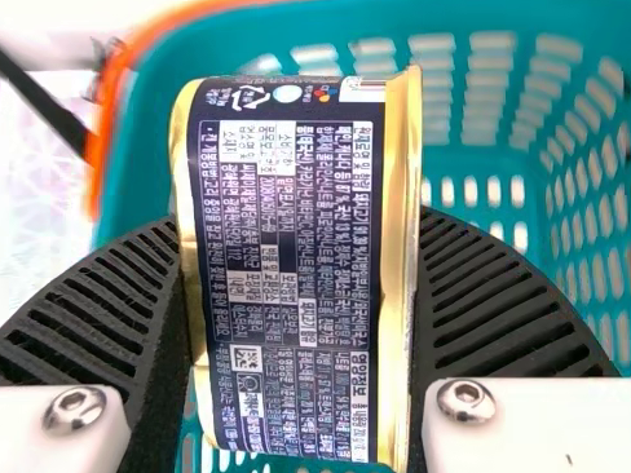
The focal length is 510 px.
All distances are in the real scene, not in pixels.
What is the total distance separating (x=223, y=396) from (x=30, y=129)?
0.392 m

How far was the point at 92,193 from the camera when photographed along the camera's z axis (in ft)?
0.726

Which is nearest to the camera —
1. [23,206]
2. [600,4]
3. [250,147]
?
[250,147]

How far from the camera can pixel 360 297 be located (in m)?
0.102

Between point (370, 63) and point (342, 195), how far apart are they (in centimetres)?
20.1

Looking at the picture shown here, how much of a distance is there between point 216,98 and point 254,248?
3.0 cm

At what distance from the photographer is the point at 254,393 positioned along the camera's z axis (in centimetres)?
11.4

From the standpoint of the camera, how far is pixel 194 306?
0.109m

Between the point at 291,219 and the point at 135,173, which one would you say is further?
the point at 135,173

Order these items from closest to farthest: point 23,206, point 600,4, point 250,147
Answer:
point 250,147
point 600,4
point 23,206

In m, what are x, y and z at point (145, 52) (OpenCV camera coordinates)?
(-0.083, -0.090, 0.244)

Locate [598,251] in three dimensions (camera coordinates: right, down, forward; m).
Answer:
(0.156, 0.008, 0.271)

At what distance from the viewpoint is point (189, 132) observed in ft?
0.322

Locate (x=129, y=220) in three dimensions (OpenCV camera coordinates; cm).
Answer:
(-7.9, -0.7, 22.0)

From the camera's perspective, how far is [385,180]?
94 millimetres

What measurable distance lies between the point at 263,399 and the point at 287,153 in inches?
2.18

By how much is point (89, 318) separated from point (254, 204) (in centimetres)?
3.6

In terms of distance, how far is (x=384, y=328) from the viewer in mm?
103

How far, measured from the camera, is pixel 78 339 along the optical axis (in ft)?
0.295

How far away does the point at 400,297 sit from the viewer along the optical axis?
101mm

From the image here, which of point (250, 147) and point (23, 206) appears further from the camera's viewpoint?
point (23, 206)

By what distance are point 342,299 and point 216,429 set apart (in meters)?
0.045
